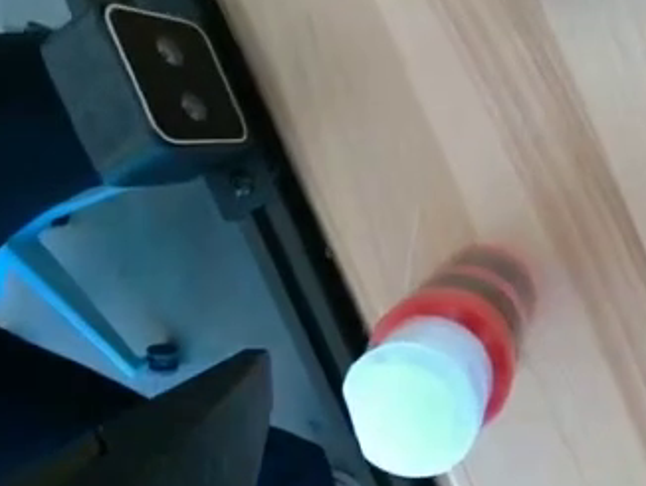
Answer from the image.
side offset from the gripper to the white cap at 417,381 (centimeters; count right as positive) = -1.1
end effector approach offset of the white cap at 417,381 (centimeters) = 0.8
